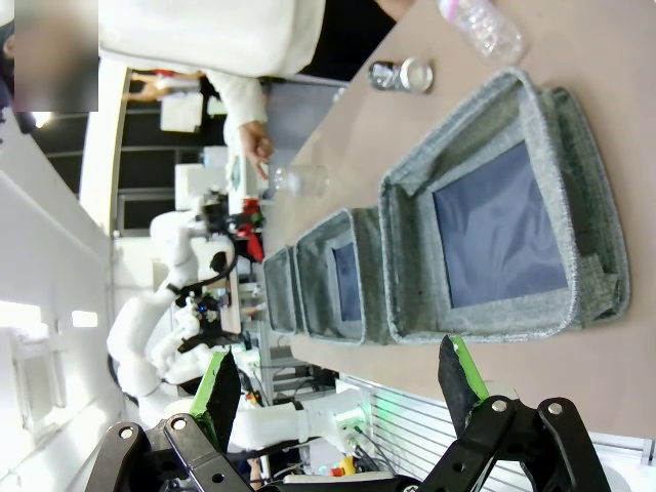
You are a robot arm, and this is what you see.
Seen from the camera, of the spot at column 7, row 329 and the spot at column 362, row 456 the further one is the spot at column 7, row 329.
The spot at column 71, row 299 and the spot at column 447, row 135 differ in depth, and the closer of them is the spot at column 447, row 135.
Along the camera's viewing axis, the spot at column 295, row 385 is 9 feet out.
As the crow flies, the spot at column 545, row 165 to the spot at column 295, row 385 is 9 feet.
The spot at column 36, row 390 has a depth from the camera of 7 feet.
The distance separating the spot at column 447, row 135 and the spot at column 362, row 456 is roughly 3 feet.
